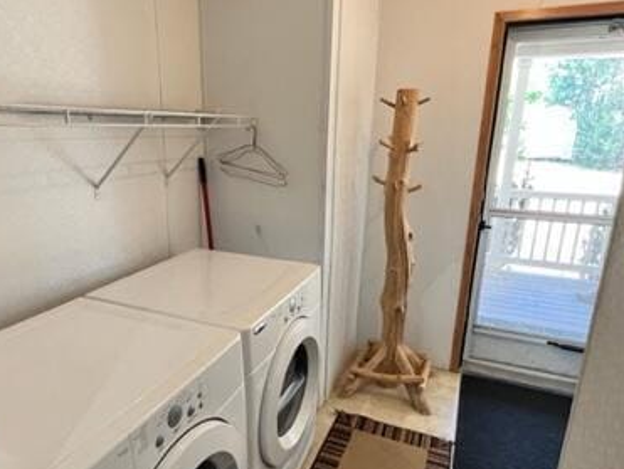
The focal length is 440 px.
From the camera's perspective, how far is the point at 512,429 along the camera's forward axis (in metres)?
2.34

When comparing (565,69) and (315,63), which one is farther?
(565,69)

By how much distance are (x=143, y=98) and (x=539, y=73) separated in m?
2.00

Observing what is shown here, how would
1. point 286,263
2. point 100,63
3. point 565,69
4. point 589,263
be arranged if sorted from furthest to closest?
point 589,263 > point 565,69 > point 286,263 > point 100,63

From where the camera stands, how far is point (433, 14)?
93.6 inches

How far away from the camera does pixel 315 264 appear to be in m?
2.05

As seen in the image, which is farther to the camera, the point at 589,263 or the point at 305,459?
the point at 589,263

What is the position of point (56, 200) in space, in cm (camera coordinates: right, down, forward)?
(-93, -12, 150)

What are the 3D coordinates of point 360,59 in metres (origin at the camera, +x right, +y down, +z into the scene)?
(0.23, -0.88, 2.27)

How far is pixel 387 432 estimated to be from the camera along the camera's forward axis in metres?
2.24

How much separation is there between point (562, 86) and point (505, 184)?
1.82ft

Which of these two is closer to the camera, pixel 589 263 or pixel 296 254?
pixel 296 254

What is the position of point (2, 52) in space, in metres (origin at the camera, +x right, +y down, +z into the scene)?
(-0.95, -0.56, 1.28)

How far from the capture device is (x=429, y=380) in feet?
8.82

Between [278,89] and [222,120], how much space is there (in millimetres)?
323

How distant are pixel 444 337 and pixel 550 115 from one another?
4.51 ft

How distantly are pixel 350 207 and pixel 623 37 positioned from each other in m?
1.48

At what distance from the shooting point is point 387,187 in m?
2.26

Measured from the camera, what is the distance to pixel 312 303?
5.85ft

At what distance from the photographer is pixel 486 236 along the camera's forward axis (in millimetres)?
2623

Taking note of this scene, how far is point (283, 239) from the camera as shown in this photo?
217cm

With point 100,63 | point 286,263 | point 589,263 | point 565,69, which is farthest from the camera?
point 589,263

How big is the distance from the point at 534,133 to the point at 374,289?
125cm
